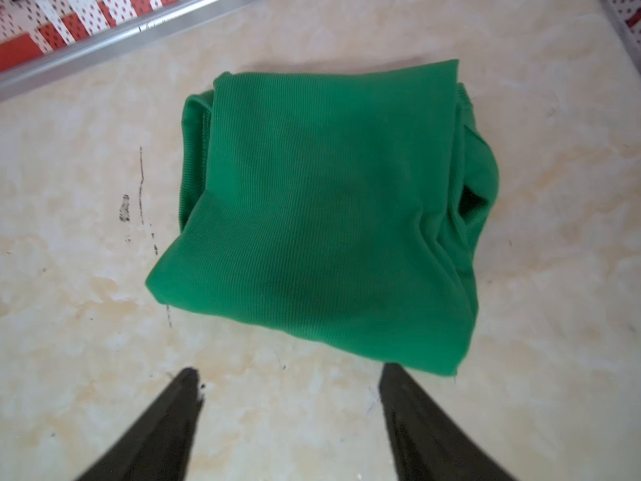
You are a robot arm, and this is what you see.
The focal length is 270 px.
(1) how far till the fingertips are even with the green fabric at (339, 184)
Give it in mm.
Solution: 86 millimetres in the pointing direction.
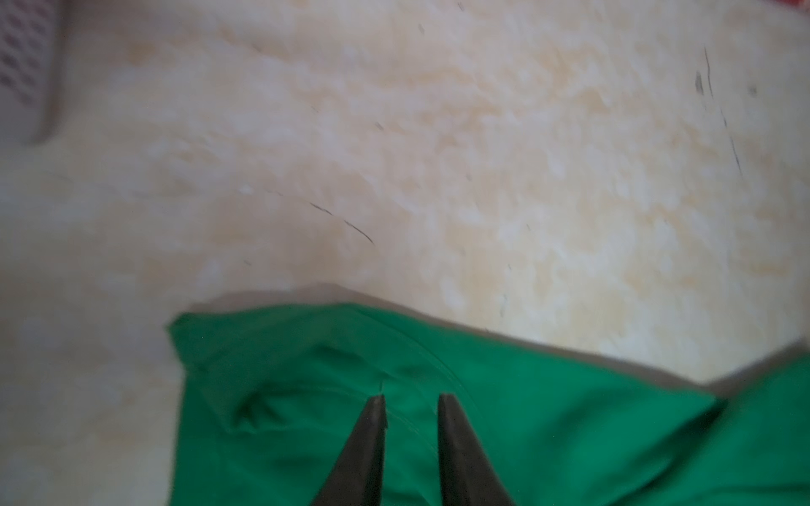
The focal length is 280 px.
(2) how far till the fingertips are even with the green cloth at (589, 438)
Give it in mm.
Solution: 51 millimetres in the pointing direction.
